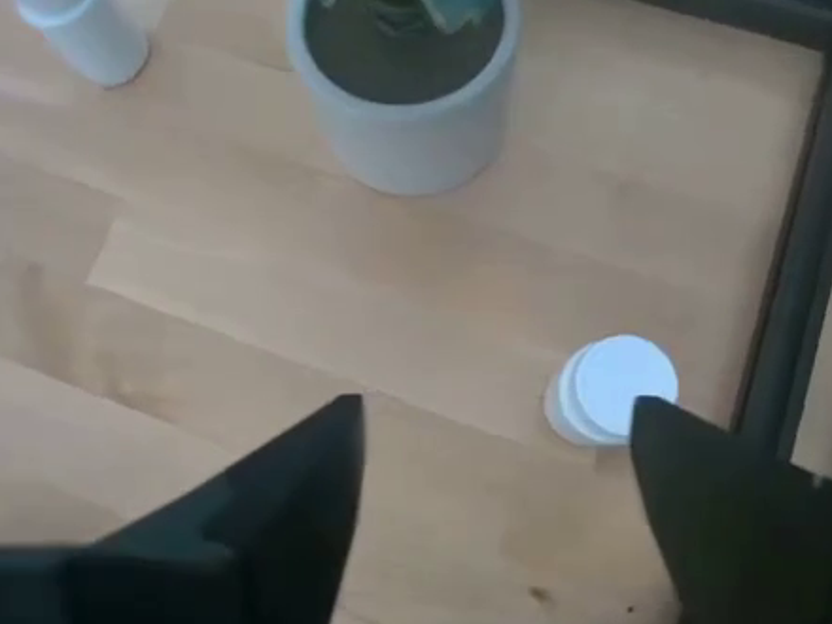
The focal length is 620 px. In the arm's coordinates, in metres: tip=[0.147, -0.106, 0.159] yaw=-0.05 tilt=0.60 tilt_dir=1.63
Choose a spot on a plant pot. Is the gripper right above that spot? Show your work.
Plant pot: at (413, 148)
Spot straight below the gripper: (485, 458)
Offset right in the picture: about -0.029 m
Offset up in the picture: about 0.125 m
Picture right, in the arm's axes = (cos(yaw), sin(yaw)) = (cos(-0.05), sin(-0.05)) = (0.999, -0.050)
Picture up, in the arm's axes = (-sin(yaw), cos(yaw)) = (0.050, 0.999)
Move = offset right * picture right + offset up * picture up = -0.029 * (0.999, -0.050) + 0.125 * (0.050, 0.999) = (-0.023, 0.126) m
Goal = tip + move = (0.147, -0.106) + (-0.023, 0.126) = (0.124, 0.020) m
Distance to move = sqrt((-0.023)^2 + 0.126^2) = 0.128 m
Lined up (within 0.02 m)? 0.128 >= 0.02, so no
